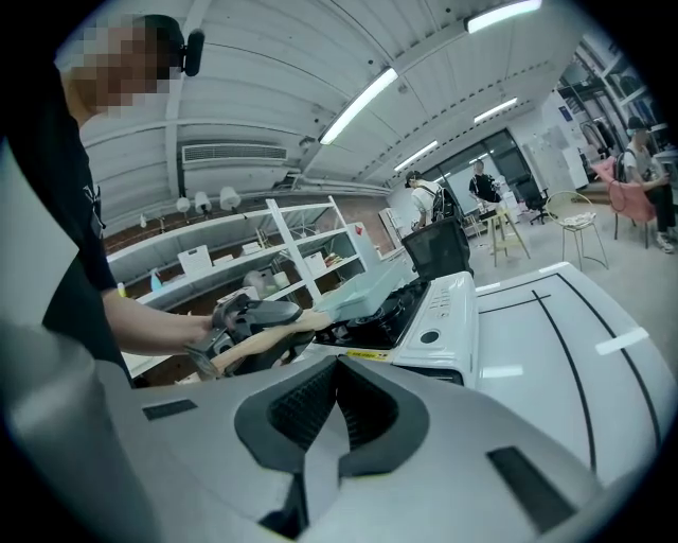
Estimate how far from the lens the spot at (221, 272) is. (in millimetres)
1216
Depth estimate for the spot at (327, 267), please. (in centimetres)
191.9
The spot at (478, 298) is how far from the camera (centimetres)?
31.1
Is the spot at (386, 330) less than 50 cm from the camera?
Yes
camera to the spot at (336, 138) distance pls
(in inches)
85.8
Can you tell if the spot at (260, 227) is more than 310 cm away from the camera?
No
